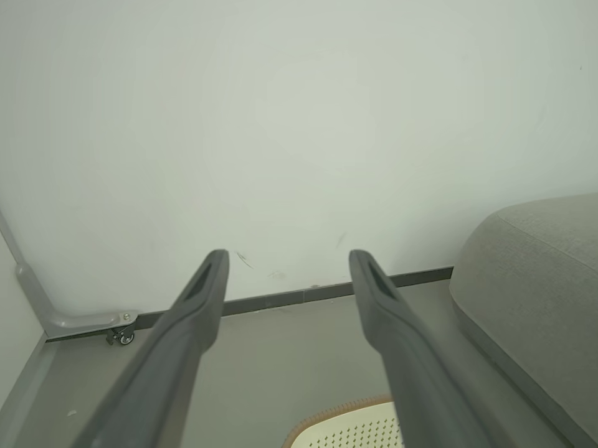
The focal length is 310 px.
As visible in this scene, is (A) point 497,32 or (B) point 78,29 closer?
(B) point 78,29

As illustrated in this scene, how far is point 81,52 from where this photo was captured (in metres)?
0.562

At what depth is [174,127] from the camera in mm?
652

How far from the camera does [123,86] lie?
0.600 m

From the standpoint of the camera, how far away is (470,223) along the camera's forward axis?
940mm

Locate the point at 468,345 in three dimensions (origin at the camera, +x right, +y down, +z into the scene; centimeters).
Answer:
(44.3, 31.9, 77.2)

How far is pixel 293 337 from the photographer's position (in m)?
0.808

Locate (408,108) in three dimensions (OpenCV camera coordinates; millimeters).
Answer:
(265, -279, 738)

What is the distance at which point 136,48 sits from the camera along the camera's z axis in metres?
0.579

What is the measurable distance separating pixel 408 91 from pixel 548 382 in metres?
0.660

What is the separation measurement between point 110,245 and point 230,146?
15.19 inches

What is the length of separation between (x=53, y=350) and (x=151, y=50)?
781 millimetres

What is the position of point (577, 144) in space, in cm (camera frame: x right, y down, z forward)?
(83.0, -24.0, 88.4)

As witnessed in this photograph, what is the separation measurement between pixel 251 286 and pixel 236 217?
8.88 inches

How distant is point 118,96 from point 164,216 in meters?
0.275

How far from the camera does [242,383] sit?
68.4 cm

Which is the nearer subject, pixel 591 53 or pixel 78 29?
pixel 78 29

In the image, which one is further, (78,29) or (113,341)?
(113,341)

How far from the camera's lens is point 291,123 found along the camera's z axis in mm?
699

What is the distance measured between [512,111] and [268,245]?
73.8cm

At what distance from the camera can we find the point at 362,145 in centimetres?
75.6
